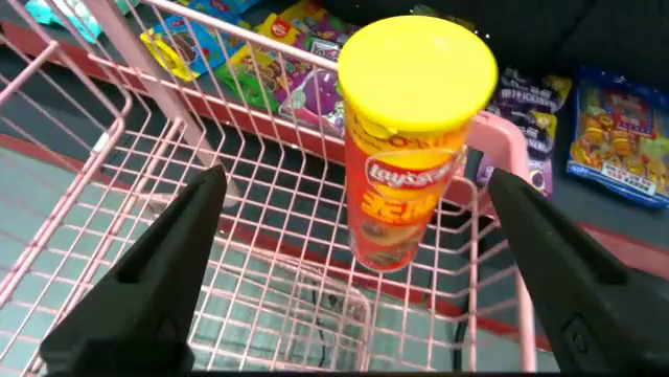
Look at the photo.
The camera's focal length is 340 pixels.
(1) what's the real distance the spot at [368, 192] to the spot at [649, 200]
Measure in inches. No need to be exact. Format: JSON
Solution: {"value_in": 19}
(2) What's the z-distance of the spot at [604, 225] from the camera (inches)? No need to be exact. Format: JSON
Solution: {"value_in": 18}
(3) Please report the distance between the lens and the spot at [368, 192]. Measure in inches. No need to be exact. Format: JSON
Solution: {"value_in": 8}
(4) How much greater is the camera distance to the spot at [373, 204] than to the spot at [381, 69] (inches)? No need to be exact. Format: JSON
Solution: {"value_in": 2}
